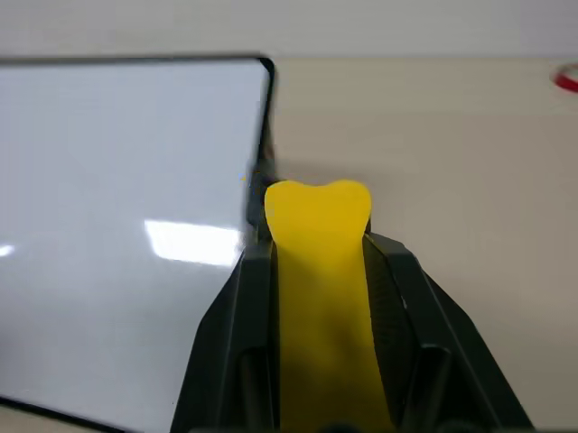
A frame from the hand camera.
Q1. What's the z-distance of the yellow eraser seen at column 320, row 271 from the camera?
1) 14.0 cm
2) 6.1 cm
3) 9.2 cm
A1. 3)

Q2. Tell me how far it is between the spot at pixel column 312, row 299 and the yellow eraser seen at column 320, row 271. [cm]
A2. 0.7 cm

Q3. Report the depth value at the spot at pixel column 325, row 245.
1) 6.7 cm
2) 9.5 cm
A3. 2)

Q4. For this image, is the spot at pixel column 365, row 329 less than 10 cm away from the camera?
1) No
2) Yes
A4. 2)

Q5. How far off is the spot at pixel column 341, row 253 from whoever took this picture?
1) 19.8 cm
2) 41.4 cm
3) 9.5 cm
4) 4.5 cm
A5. 3)

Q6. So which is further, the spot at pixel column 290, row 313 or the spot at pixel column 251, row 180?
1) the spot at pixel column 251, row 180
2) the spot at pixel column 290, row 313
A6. 1)

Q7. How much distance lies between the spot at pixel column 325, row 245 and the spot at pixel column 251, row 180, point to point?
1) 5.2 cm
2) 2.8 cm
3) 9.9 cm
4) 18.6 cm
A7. 3)

